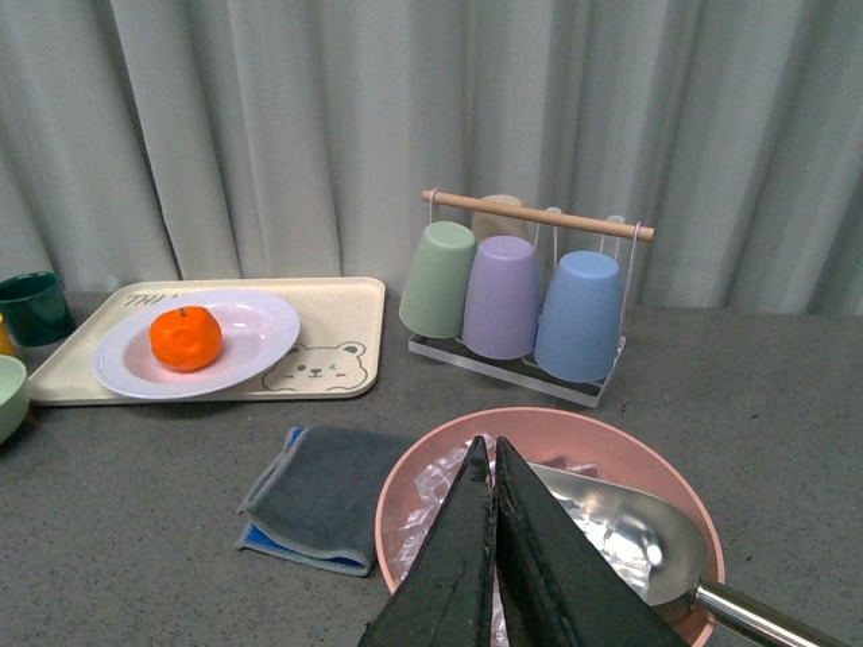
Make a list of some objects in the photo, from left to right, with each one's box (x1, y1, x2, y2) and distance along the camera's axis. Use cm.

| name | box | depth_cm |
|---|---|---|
| green cup | [0, 272, 76, 346] | 65.4 |
| beige bear tray | [30, 278, 386, 406] | 64.5 |
| white plate | [92, 290, 299, 400] | 68.3 |
| orange fruit | [148, 306, 222, 372] | 59.0 |
| dark gray cloth | [237, 426, 411, 576] | 44.3 |
| pink bowl | [375, 407, 724, 646] | 40.8 |
| green cup | [399, 221, 476, 338] | 56.6 |
| cup drying rack | [409, 189, 654, 407] | 59.6 |
| clear ice cube | [414, 464, 453, 505] | 36.9 |
| purple cup | [463, 236, 539, 360] | 52.1 |
| metal scoop | [530, 464, 845, 647] | 30.0 |
| blue cup | [534, 251, 623, 383] | 49.5 |

